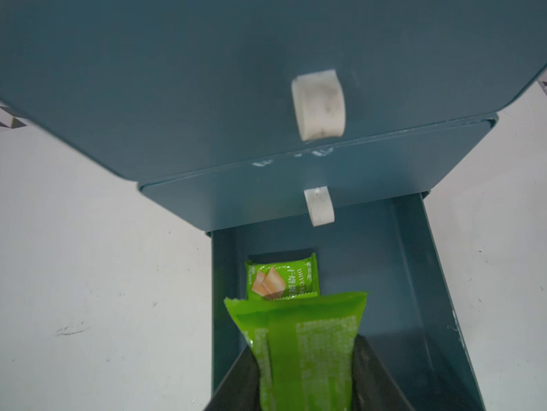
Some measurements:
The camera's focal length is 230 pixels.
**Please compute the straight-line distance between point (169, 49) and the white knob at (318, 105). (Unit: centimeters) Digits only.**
4.5

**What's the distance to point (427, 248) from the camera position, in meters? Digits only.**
0.194

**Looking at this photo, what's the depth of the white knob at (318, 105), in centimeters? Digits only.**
7.5

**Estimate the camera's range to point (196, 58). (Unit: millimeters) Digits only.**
68

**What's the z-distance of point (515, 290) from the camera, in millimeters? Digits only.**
214

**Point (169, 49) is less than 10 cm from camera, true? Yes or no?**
Yes

